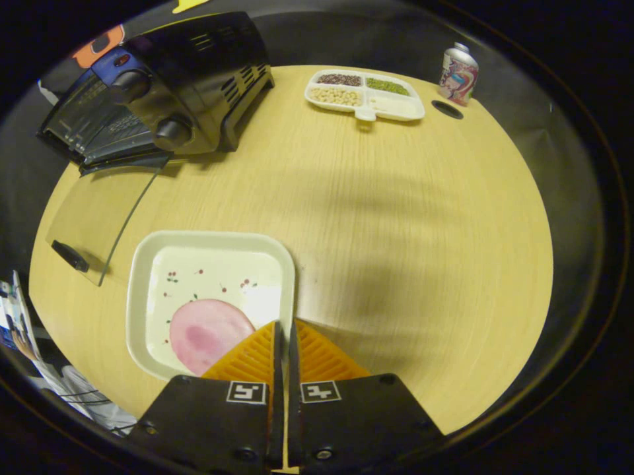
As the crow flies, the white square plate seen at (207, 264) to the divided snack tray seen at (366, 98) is 10.9 in.
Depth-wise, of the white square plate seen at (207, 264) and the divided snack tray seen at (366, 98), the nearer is the white square plate.
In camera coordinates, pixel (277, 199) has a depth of 6.8 in.
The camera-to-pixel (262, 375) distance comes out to 3.0 in.
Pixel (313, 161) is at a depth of 7.3 in.
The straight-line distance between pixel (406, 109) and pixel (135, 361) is 16.6 in.
